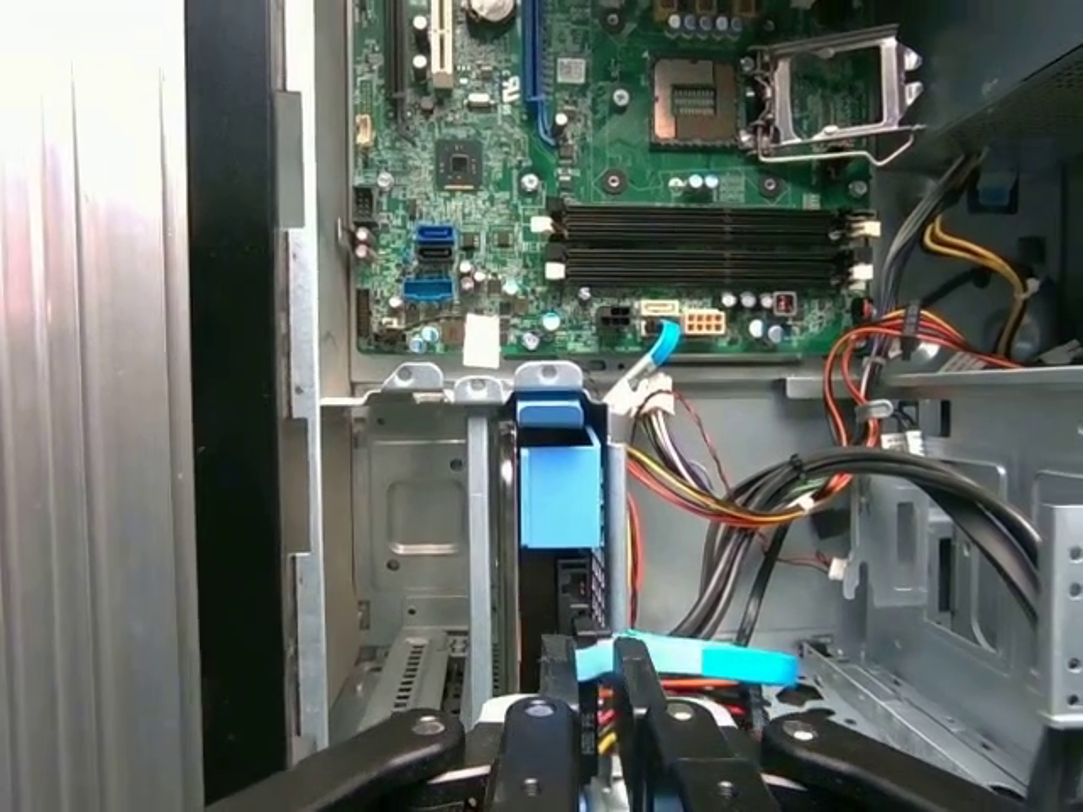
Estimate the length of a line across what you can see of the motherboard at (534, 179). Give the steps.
Real span ≈ 24.4 cm
Endpoints: (352, 179), (867, 179)
Span in pixels = 867 - 352 = 515 px
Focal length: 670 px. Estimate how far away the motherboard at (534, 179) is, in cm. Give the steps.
Distance = focal length * real span / span in pixels = 670 * 24.4 / 515 = 31.7 cm
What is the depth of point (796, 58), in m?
0.317
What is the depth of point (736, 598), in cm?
33.7
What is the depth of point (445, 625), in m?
0.327
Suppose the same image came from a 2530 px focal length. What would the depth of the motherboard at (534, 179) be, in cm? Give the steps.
Distance = focal length * real span / span in pixels = 2530 * 24.4 / 515 = 119.9 cm
